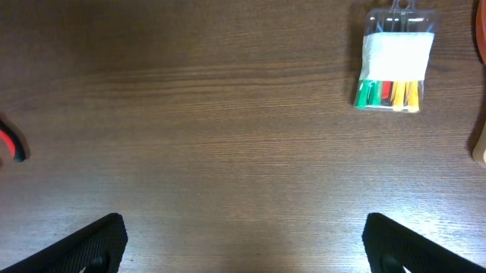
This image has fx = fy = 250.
<question>How far ahead of your fingertips is the pliers, counting only the way the gripper faces?</question>
<answer>26cm</answer>
<question>Do I correct left or right to get aligned with the pliers?</question>
<answer>Left</answer>
